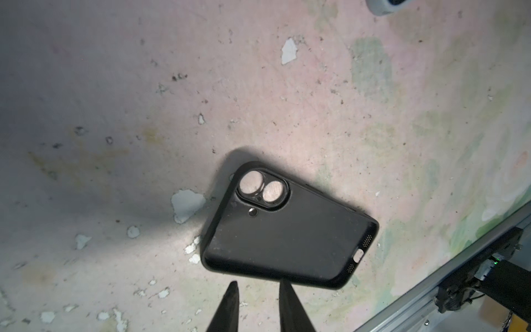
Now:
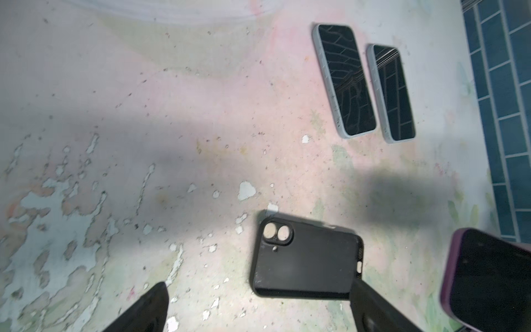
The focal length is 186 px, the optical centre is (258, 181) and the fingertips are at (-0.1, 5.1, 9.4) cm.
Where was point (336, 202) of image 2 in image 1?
[353, 158]
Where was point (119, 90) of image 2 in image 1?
out of view
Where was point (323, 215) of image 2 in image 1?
[330, 185]
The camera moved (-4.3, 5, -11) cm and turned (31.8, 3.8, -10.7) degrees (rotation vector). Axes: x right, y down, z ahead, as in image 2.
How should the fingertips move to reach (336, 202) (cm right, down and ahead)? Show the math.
Match in image 1: (353, 158)
Lens distortion: small
Corrected for the turn = (353, 158) rotated by (-31.8, -3.8, 10.7) degrees = (340, 285)
Parallax in y = 285 - 202 = 83 px
Pixels from centre = 285 - 181 = 104 px
Depth = (focal length × move down - pixels from centre × move ahead) / parallax = (186 × 5 - 104 × (-11)) / 83 = (930 - (-1144)) / 83 = 2074 / 83 = 25.0 cm
Right of the camera = (x - centre x) × depth / focal length = (336 - 258) × 25.0 / 186 = 10.5 cm
Down from the camera = (y - centre y) × depth / focal length = (202 - 181) × 25.0 / 186 = 2.8 cm
Offset = (right, down, depth) - fingertips = (10.5, 2.8, 25.0) - (-0.1, 5.1, 9.4) = (10.6, -2.3, 15.6) cm
Between the fingers? no
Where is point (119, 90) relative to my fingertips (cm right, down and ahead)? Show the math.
Match in image 1: out of view, so can't triangulate
Depth ≈ 16.1 cm
Right of the camera ≈ -12.0 cm
Down from the camera ≈ -7.4 cm
Offset = (right, down, depth) - fingertips = (-12.0, -7.4, 16.1) - (-0.1, 5.1, 9.4) = (-11.9, -12.5, 6.7) cm
Between the fingers? no
